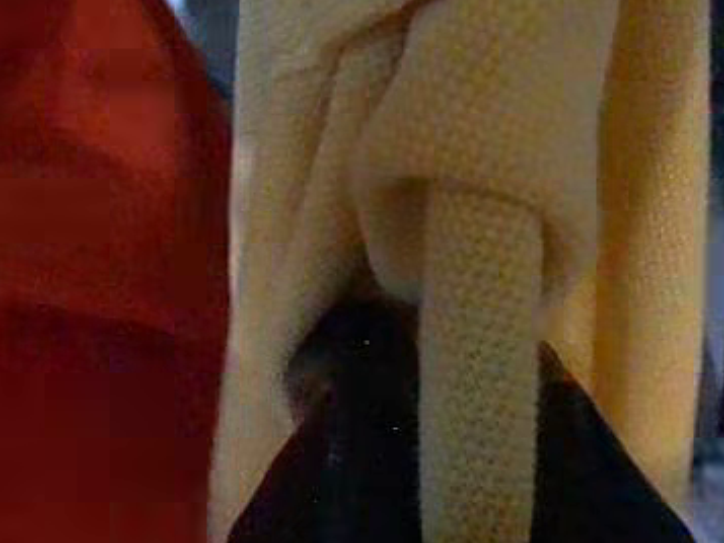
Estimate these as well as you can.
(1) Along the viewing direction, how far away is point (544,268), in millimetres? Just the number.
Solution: 68
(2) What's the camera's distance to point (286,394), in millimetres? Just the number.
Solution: 89
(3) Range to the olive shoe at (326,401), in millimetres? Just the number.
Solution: can't see any olive shoe
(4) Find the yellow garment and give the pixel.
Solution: (479,464)
